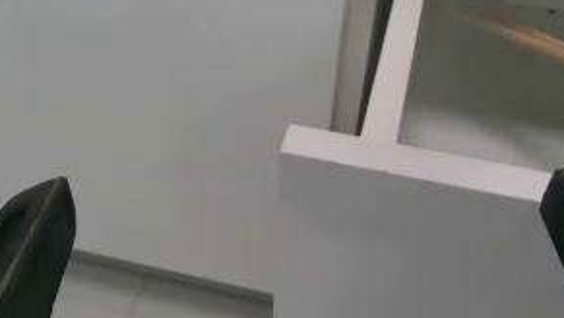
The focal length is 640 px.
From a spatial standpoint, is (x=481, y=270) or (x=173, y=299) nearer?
(x=481, y=270)

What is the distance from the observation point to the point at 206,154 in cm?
52.4

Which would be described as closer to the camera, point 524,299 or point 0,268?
point 0,268

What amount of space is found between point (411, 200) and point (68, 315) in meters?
0.590

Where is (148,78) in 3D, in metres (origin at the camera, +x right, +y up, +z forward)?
(-0.101, 0.060, 0.483)

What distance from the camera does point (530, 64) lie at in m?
0.576

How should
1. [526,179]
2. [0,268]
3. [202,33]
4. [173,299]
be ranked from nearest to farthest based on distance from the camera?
[0,268], [526,179], [202,33], [173,299]

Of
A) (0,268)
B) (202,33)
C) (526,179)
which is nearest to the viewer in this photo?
(0,268)

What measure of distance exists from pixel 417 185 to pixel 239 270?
0.404 metres

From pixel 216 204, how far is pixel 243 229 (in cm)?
3.7

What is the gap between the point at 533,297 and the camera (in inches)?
10.69

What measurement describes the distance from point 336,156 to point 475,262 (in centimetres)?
7.7

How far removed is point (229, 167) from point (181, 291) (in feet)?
0.909

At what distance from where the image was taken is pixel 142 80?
0.486m

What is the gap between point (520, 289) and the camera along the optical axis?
0.889 ft

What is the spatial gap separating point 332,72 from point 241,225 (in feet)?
0.640

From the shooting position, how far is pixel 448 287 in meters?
0.281

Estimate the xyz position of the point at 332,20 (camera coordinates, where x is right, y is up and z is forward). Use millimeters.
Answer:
(31, 87, 414)

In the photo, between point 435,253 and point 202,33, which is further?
point 202,33

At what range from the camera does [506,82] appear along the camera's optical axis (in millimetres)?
555

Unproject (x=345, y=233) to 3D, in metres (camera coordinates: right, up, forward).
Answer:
(0.027, -0.033, 0.274)

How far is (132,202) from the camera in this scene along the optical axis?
23.30 inches

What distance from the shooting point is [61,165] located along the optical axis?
0.579 m
